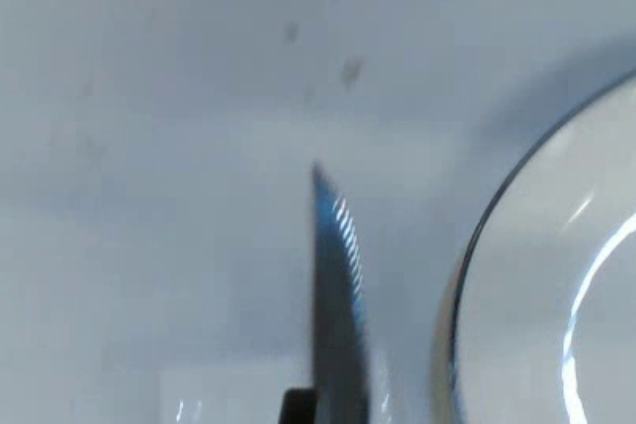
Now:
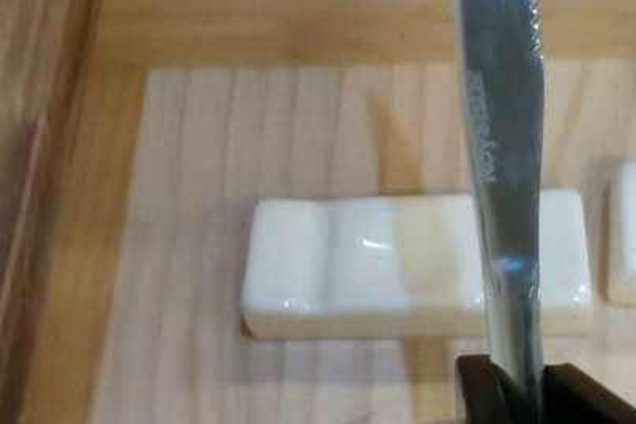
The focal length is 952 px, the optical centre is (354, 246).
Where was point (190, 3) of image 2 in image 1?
out of view
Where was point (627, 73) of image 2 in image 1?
out of view
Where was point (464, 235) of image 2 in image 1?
out of view
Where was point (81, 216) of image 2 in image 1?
out of view
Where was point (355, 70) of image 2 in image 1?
out of view
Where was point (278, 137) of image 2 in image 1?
out of view
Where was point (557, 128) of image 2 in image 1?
out of view
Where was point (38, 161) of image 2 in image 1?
out of view
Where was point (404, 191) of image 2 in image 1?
out of view
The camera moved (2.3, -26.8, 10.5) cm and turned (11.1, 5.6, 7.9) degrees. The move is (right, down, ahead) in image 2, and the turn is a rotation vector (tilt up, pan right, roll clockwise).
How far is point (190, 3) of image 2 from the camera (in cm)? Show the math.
Match in image 1: out of view, so can't triangulate
Estimated depth ≈ 31.6 cm
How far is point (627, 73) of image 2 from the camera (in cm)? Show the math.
Match in image 1: out of view, so can't triangulate
Estimated depth ≈ 32.9 cm
